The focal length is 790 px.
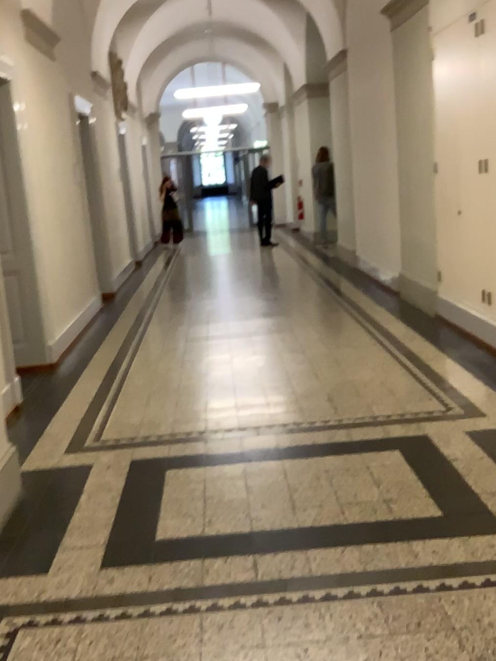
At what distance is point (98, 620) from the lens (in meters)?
2.73

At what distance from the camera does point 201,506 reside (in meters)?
3.60

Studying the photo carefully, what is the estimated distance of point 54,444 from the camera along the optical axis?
459cm

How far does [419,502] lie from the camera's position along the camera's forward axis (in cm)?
347

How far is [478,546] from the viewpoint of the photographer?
3.03 m

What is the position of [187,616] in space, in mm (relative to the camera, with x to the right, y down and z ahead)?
(-206, 969, 2705)

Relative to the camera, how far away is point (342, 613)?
2.66 m

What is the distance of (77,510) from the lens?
367 centimetres

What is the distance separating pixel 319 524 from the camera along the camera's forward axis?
333 cm

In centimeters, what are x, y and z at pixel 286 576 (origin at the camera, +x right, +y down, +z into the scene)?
(14, 90, 292)

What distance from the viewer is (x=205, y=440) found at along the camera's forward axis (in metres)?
4.50
